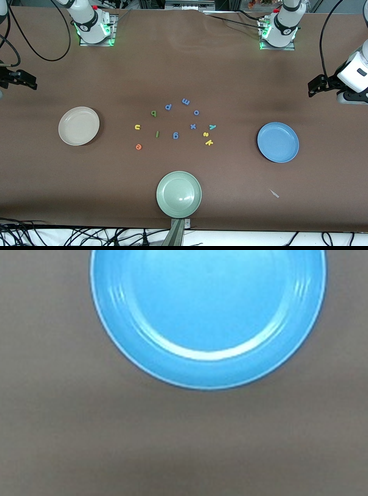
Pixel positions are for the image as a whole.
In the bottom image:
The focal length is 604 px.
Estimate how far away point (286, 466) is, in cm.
55.2
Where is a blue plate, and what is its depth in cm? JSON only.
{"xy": [207, 273], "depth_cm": 52.2}
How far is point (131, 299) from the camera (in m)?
0.522
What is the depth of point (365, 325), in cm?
53.7
